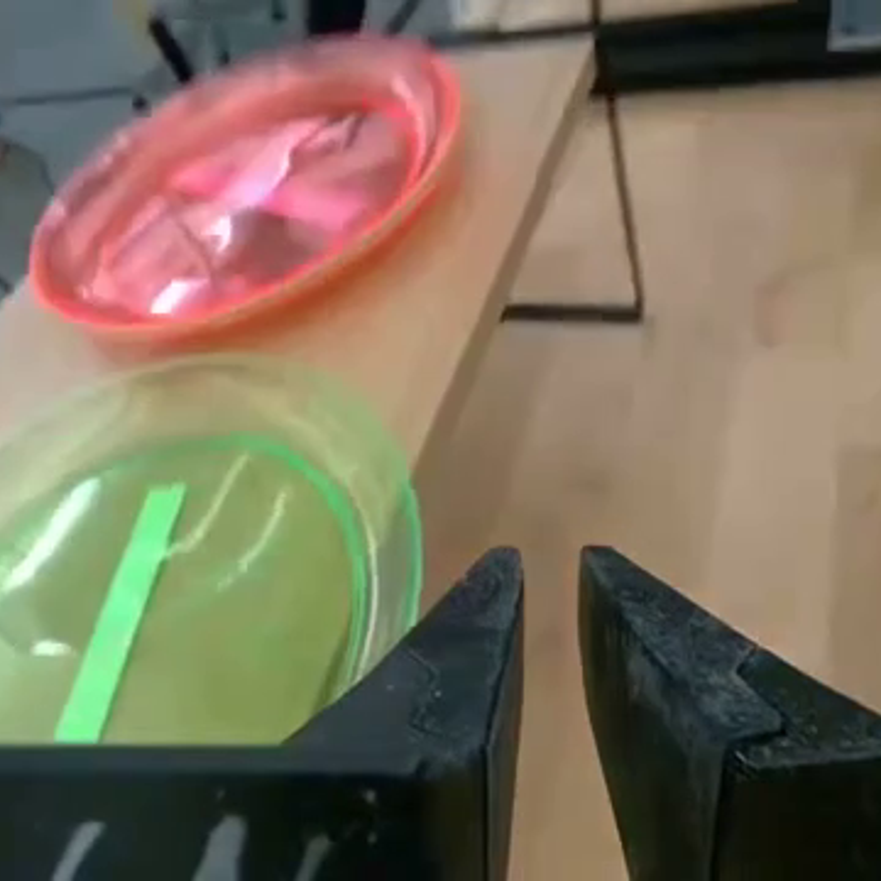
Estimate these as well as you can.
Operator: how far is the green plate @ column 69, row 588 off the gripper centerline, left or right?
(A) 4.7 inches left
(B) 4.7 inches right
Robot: (A)
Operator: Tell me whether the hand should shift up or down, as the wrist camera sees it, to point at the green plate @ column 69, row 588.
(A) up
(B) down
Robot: (B)
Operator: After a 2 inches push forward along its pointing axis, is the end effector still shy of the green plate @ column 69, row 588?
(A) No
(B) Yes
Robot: (B)
